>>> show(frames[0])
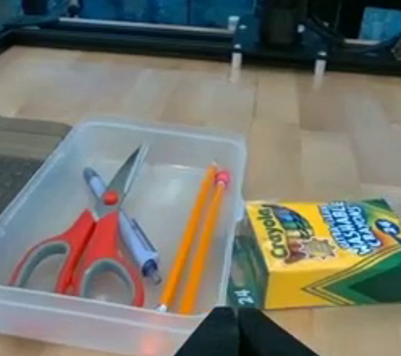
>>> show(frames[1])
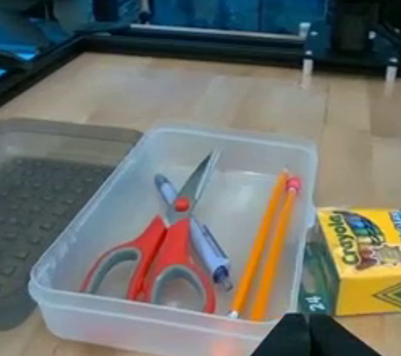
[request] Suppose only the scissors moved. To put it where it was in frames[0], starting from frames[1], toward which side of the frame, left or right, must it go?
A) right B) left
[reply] B)
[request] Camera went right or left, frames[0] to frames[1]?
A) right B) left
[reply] B)
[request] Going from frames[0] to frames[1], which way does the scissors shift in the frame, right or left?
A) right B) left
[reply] A)
